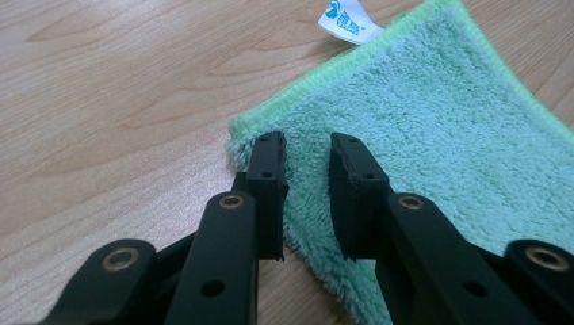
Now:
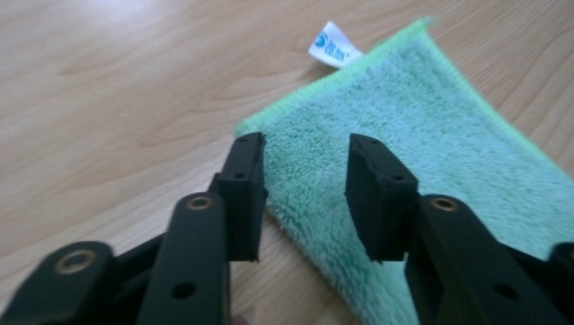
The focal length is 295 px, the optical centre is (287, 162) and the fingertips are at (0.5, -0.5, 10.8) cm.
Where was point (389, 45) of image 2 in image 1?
[414, 16]
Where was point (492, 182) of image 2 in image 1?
[531, 180]
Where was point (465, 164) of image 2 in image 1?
[500, 160]
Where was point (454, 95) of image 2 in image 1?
[487, 78]
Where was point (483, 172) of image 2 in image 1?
[522, 169]
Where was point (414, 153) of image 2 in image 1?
[441, 148]
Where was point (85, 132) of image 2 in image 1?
[57, 110]
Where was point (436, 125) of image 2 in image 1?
[466, 113]
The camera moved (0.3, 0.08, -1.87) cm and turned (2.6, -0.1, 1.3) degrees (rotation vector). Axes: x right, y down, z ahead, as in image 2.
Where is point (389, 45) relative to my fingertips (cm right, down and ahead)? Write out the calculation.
Same point in image 1: (414, 16)
Lens distortion: small
With the camera's turn undone = (414, 16) rotated by (-2.6, 0.1, -1.3) degrees = (409, 29)
Shift in x = 409 - 389 = 20 px
Pixels from centre = 409 - 287 = 122 px
Depth = (focal length * move right - pixels from centre * move ahead) / shift = (295 * 0.3 - 122 * (-1.87)) / 20 = (88.5 - (-228.14)) / 20 = 316.64 / 20 = 15.8 cm
Right of the camera = (x - centre x) * depth / focal length = (389 - 287) * 15.8 / 295 = 5.5 cm
Down from the camera = (y - centre y) * depth / focal length = (45 - 162) * 15.8 / 295 = -6.3 cm
Offset = (right, down, depth) - fingertips = (5.5, -6.3, 15.8) - (0.5, -0.5, 10.8) = (5.0, -5.8, 5.0) cm
Between the fingers? no
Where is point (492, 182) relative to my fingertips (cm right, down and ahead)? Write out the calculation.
Same point in image 1: (531, 180)
Lens distortion: small
With the camera's turn undone = (531, 180) rotated by (-2.6, 0.1, -1.3) degrees = (533, 188)
Shift in x = 533 - 492 = 41 px
Pixels from centre = 533 - 287 = 246 px
Depth = (focal length * move right - pixels from centre * move ahead) / shift = (295 * 0.3 - 246 * (-1.87)) / 41 = (88.5 - (-460.02)) / 41 = 548.52 / 41 = 13.4 cm
Right of the camera = (x - centre x) * depth / focal length = (492 - 287) * 13.4 / 295 = 9.3 cm
Down from the camera = (y - centre y) * depth / focal length = (182 - 162) * 13.4 / 295 = 0.9 cm
Offset = (right, down, depth) - fingertips = (9.3, 0.9, 13.4) - (0.5, -0.5, 10.8) = (8.8, 1.4, 2.6) cm
Between the fingers? no
